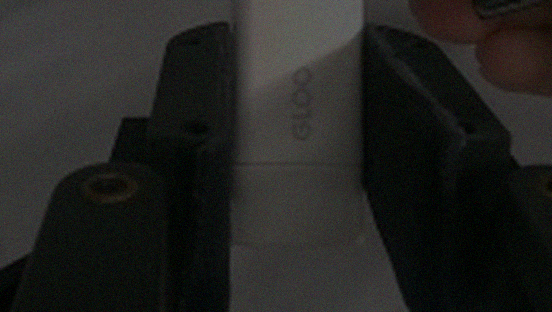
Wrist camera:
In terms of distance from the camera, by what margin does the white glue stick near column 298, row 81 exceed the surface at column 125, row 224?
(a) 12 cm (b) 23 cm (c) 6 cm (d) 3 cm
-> (d)
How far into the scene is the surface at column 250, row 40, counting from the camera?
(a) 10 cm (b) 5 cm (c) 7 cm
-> (a)
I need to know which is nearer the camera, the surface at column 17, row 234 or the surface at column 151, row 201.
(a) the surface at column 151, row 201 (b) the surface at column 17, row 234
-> (a)
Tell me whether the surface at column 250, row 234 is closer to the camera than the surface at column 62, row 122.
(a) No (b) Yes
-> (b)
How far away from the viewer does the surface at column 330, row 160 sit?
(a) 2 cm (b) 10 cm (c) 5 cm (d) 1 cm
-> (b)
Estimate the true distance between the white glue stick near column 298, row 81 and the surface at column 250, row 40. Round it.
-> 1 cm
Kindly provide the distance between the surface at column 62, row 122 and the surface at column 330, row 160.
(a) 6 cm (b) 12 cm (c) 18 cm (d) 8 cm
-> (d)
